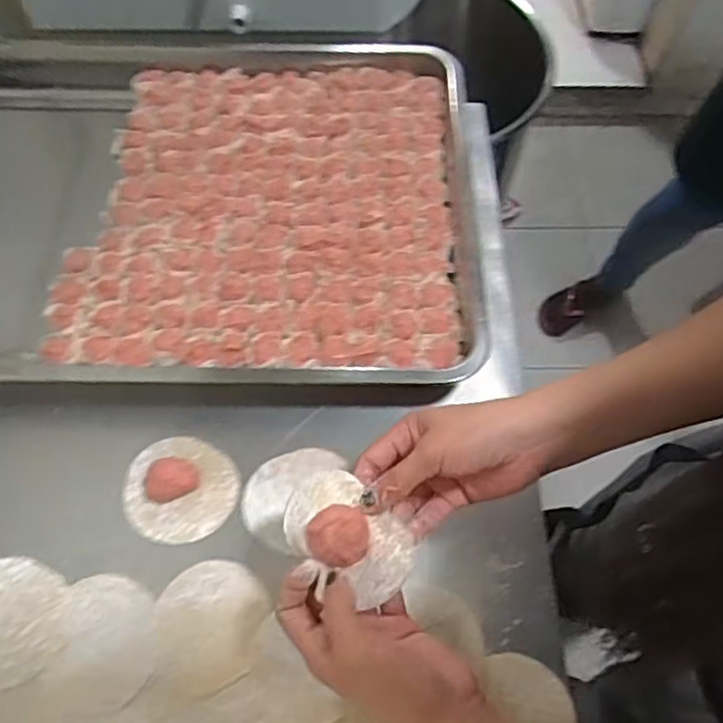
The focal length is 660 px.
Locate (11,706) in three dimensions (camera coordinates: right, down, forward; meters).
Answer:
(-0.232, 0.229, 0.439)

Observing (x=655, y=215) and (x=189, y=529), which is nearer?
(x=189, y=529)

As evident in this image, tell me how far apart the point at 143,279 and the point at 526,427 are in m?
0.356

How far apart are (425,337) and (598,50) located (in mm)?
1628

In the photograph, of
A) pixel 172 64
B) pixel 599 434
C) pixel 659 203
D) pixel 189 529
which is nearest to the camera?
pixel 599 434

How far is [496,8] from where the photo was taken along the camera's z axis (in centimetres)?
118.7

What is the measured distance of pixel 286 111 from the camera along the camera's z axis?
0.674 meters

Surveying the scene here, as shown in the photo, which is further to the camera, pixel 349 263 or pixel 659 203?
pixel 659 203

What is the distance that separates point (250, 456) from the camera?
559 mm

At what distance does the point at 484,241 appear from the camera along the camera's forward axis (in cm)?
62.9

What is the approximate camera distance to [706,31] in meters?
1.658

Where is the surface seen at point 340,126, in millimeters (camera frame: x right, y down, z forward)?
(-21, -235, 663)

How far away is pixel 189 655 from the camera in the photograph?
0.454 metres

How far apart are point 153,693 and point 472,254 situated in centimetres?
43.5

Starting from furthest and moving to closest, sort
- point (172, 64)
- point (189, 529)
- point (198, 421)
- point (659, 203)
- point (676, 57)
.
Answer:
1. point (676, 57)
2. point (659, 203)
3. point (172, 64)
4. point (198, 421)
5. point (189, 529)

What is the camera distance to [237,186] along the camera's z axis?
2.050ft

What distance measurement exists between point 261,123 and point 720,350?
483mm

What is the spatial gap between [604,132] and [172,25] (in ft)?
4.519

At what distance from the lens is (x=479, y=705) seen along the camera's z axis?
34.4 cm

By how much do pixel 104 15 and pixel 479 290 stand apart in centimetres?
61.6

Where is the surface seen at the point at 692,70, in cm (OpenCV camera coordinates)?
(86.0, -75.7, 171.8)

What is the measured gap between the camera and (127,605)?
46.9 cm

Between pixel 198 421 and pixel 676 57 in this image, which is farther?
pixel 676 57
